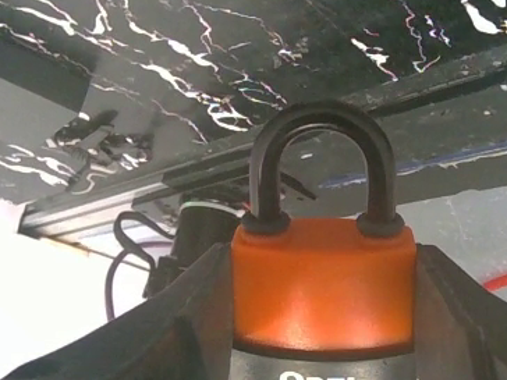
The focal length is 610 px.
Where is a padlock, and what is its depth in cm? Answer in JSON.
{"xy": [323, 270], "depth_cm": 13.3}
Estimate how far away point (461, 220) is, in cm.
54.2
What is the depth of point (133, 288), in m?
0.831
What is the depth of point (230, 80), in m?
0.384
